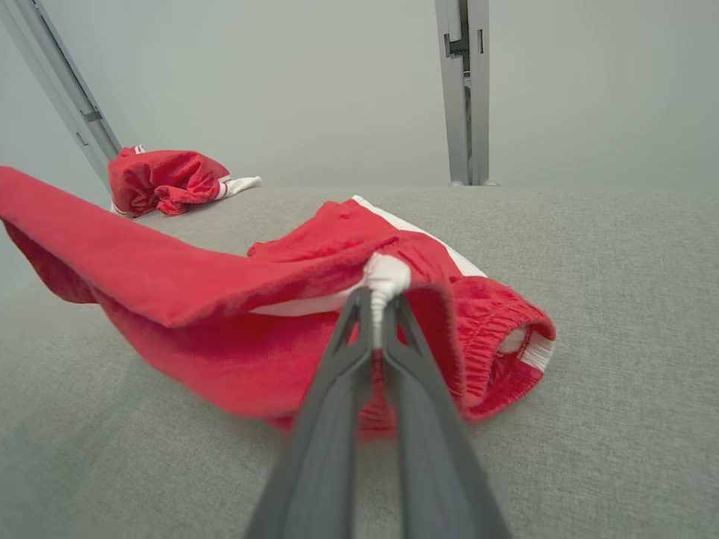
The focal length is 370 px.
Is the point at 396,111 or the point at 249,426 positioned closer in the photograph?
the point at 249,426

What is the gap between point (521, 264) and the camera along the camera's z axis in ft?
0.98

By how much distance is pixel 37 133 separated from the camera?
34.61 inches

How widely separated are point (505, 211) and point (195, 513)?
35.9cm

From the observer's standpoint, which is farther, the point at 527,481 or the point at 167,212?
the point at 167,212

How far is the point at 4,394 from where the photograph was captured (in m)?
0.34

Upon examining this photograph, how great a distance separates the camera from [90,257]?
0.582 feet

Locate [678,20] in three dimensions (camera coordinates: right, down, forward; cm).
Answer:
(43.9, -34.3, 47.6)

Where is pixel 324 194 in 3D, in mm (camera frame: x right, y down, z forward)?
(-49, -106, 518)

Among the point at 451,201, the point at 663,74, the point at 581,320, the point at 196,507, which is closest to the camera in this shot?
the point at 196,507

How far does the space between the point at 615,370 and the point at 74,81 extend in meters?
1.31

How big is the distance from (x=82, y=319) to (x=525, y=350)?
432 mm

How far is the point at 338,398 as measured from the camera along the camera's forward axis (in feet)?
0.23

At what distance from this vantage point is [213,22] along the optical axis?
0.75 meters

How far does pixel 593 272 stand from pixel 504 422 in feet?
0.48

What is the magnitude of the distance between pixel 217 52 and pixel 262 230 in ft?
1.89

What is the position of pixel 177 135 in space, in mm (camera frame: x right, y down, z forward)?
(-487, -361, 984)

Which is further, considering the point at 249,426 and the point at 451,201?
the point at 451,201

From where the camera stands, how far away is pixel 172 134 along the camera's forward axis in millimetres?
988

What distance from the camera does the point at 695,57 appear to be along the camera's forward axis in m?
0.49

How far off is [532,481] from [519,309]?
0.09 metres

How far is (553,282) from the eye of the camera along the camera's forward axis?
0.904 ft

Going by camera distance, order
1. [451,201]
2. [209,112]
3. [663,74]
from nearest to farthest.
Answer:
[451,201] → [663,74] → [209,112]
